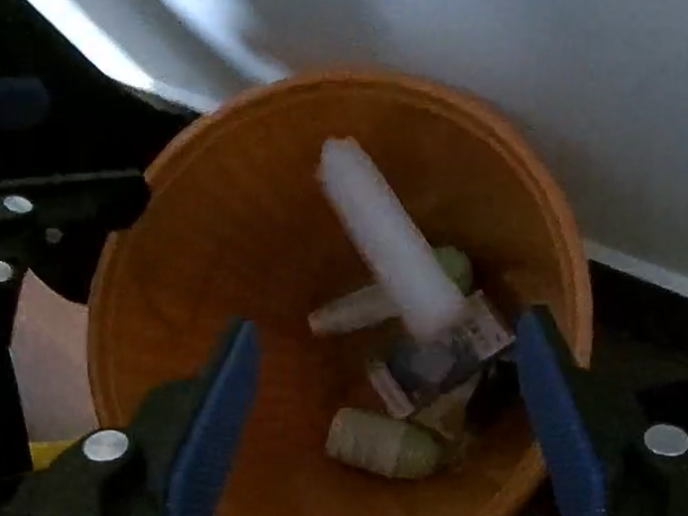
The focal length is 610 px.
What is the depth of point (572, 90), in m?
0.237
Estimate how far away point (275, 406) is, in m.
0.443
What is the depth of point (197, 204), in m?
0.328
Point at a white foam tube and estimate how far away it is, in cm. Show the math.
Pixel: (391, 243)
Edge pixels: (327, 140), (445, 330)
Size in pixels = √((445 - 327)² + (330 - 140)²) = 224 px
Actual size ≈ 11.6 cm
Depth = focal length · actual size / size in pixels = 610 · 11.6 / 224 = 31.6 cm
